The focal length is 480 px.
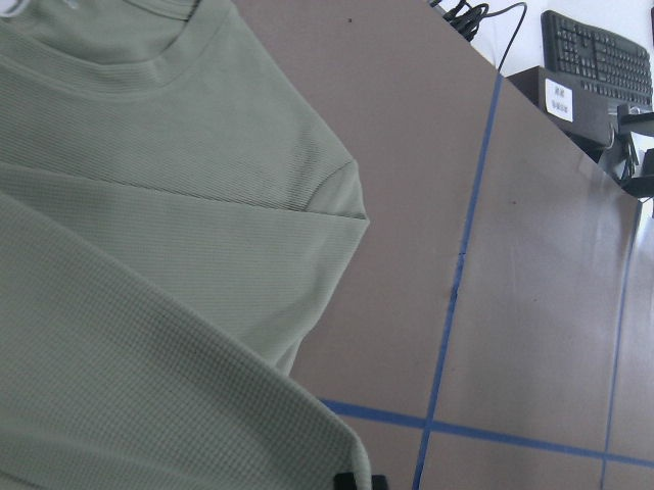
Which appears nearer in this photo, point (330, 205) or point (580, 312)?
point (330, 205)

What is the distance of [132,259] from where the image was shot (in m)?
0.300

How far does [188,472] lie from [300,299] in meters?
0.207

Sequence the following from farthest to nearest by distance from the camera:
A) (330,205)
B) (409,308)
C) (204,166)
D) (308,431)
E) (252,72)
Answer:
(409,308)
(330,205)
(252,72)
(204,166)
(308,431)

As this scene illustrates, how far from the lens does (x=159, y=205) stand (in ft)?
1.025

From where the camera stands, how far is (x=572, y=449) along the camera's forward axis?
0.634m

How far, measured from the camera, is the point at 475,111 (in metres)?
0.532

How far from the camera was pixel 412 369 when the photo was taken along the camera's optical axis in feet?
1.492

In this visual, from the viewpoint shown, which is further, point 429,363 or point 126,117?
point 429,363

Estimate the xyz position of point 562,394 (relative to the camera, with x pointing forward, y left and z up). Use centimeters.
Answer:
(62.3, -30.9, -19.3)

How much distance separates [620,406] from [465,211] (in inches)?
18.53

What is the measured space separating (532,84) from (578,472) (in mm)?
550

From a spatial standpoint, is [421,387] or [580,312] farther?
[580,312]

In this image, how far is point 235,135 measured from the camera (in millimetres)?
350

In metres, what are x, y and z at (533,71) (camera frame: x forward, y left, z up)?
(0.697, -0.303, 0.259)

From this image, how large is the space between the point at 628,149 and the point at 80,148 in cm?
93.6

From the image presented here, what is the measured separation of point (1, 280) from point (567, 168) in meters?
0.666

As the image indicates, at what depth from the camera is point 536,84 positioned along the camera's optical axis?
69.3 centimetres

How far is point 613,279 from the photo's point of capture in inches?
28.81

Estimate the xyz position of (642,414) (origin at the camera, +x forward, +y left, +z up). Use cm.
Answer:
(78.2, -52.1, -27.7)

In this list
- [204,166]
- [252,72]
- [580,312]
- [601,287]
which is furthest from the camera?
[601,287]

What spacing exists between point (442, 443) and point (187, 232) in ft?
1.092

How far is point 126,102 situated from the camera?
0.995ft
